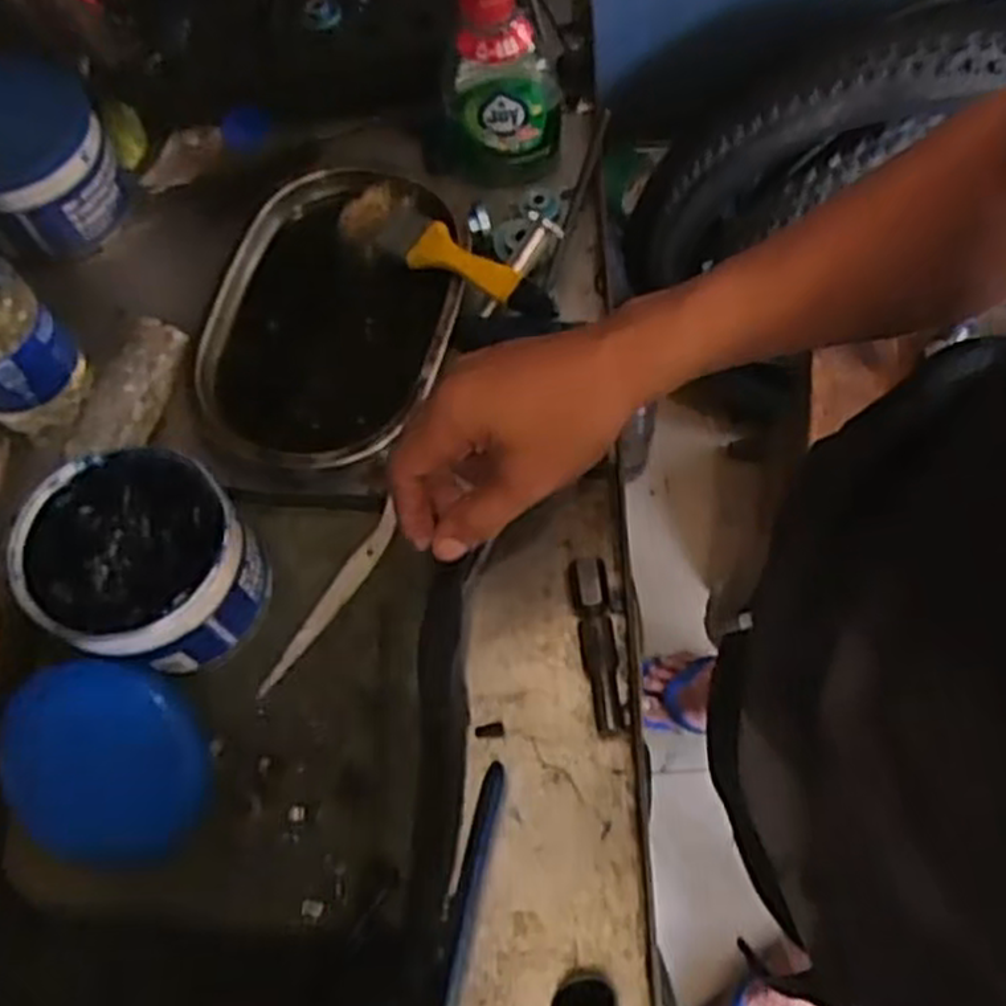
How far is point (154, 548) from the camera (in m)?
0.459
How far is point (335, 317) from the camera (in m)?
0.608
